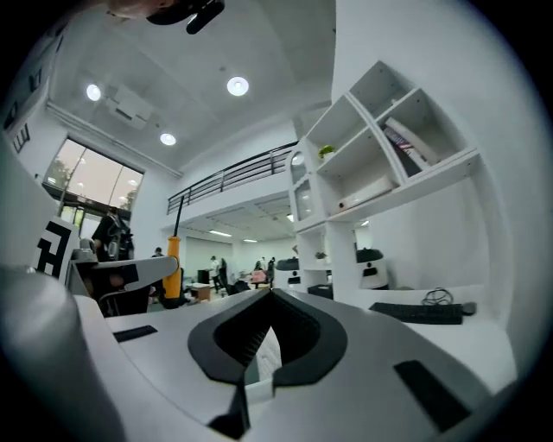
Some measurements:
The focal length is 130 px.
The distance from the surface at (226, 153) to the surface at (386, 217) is 443 cm.
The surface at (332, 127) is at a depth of 72 cm.
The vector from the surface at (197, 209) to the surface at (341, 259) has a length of 381 cm.
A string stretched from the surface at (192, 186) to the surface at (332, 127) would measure 449 cm.
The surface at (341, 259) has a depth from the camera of 65 cm.
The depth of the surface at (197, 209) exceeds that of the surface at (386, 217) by 231 cm.
